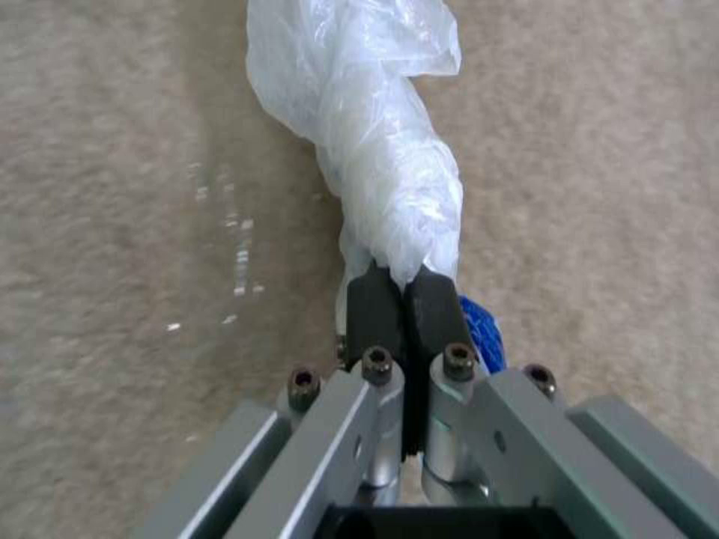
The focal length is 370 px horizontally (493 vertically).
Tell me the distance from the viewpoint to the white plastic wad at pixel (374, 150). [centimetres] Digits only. 12.3
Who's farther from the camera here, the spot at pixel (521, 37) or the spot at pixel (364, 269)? spot at pixel (521, 37)
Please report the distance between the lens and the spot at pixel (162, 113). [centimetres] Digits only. 12.7
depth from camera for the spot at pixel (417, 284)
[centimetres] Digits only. 11.7
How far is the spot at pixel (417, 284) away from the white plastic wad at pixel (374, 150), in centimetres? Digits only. 3.7
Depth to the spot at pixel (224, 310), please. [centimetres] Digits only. 12.2
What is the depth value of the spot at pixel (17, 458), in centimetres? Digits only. 9.5
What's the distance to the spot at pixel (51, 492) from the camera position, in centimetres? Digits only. 9.6
